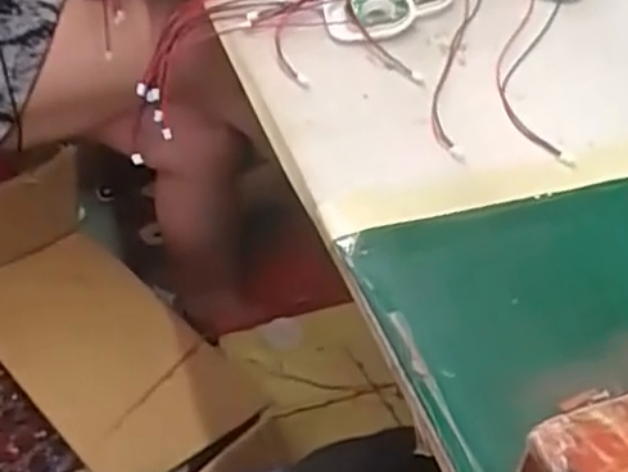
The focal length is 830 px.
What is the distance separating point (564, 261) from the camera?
393 millimetres

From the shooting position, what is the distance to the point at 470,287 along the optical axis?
0.380 m

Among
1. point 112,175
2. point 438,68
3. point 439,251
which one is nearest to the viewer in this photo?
point 439,251

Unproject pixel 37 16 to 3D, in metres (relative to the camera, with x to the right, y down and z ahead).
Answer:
(-0.250, -0.199, 0.741)

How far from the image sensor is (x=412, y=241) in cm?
39.3

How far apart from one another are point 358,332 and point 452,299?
766 millimetres

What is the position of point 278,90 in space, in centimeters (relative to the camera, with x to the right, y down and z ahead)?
(-2.0, -8.1, 46.2)

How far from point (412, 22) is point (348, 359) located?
65.3 centimetres

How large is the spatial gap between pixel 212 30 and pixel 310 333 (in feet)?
2.235

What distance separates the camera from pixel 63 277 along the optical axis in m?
0.877

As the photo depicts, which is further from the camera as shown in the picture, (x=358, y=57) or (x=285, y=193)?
(x=285, y=193)

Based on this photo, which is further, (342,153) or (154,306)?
(154,306)

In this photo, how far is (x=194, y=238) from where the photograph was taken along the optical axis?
1090mm

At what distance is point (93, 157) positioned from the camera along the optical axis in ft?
4.332

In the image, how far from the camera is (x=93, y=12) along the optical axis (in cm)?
75.4

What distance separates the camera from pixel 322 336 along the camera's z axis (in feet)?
3.740

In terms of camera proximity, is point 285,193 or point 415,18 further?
point 285,193

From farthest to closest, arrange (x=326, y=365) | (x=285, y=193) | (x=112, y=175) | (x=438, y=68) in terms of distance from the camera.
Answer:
1. (x=112, y=175)
2. (x=326, y=365)
3. (x=285, y=193)
4. (x=438, y=68)

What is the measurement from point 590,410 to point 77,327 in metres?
0.711

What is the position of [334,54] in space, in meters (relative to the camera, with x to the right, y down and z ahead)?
(0.013, -0.113, 0.513)

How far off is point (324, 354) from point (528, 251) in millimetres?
746

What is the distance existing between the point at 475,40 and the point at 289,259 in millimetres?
608

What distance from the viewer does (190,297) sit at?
1205mm
